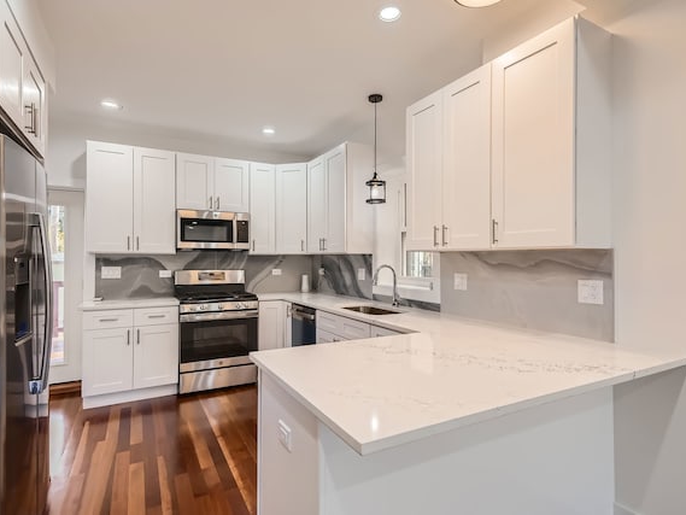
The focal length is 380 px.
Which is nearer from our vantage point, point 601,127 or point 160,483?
point 601,127

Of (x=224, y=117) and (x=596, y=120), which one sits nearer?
(x=596, y=120)

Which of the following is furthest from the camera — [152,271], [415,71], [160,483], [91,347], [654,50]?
[152,271]

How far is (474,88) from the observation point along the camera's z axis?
6.93 feet

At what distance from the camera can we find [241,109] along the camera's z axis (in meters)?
3.46

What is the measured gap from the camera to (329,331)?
3305 mm

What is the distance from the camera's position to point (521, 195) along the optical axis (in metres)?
1.87

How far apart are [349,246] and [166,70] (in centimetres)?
206

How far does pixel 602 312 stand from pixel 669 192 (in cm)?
60

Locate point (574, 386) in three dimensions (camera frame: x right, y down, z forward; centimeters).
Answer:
(75, 42, 124)

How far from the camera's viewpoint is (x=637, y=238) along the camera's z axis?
5.61ft

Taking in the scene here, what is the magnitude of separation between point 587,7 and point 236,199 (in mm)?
3377

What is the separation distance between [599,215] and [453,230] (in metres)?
0.72

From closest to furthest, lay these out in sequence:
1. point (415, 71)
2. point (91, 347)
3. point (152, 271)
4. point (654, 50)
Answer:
point (654, 50)
point (415, 71)
point (91, 347)
point (152, 271)

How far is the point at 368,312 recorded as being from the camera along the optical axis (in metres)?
3.46

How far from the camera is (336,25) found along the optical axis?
2.21 m

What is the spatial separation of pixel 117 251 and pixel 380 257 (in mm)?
2516

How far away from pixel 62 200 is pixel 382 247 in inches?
130

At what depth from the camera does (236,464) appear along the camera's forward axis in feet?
7.91

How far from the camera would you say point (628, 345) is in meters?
1.74

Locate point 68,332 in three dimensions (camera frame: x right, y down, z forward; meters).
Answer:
(-2.84, 0.77, 3.94)

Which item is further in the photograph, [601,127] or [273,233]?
[273,233]

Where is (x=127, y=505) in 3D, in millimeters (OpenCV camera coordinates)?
(-1140, 1312, 2016)
